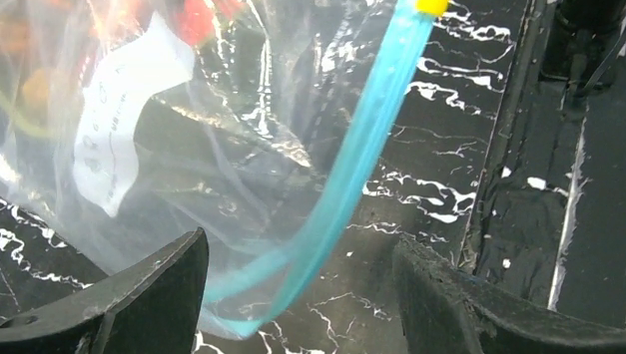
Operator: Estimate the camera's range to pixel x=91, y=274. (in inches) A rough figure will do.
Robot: 18 in.
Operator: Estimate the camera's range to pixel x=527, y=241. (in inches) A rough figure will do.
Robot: 15 in.
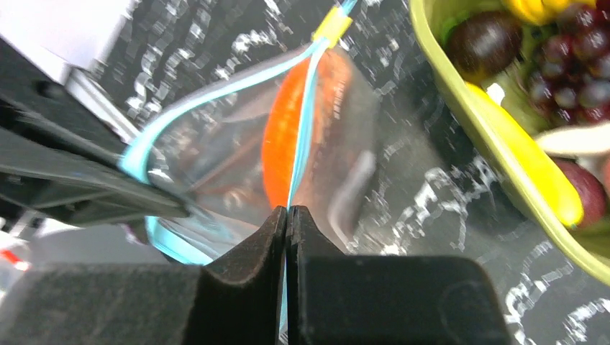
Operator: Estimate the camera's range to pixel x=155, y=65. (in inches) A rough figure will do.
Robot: 20 in.
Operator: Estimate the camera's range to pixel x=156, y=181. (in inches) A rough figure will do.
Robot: 6 in.
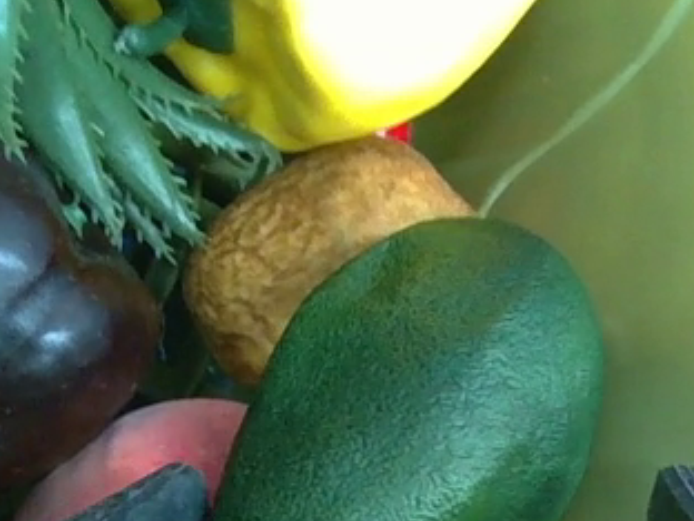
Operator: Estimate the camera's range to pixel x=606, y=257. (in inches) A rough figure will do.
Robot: 8 in.
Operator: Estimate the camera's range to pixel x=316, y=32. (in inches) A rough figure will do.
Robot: 7 in.
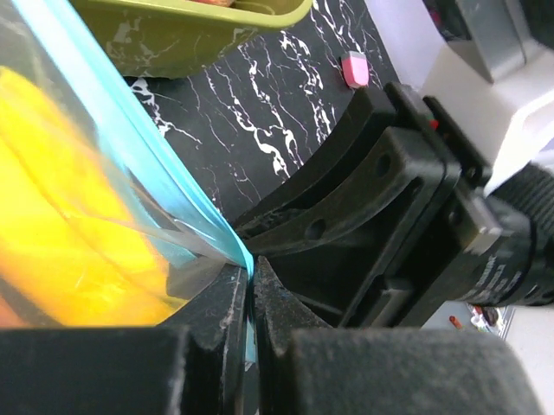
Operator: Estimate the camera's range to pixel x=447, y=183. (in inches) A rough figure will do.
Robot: 5 in.
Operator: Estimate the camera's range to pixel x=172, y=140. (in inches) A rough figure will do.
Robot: 16 in.
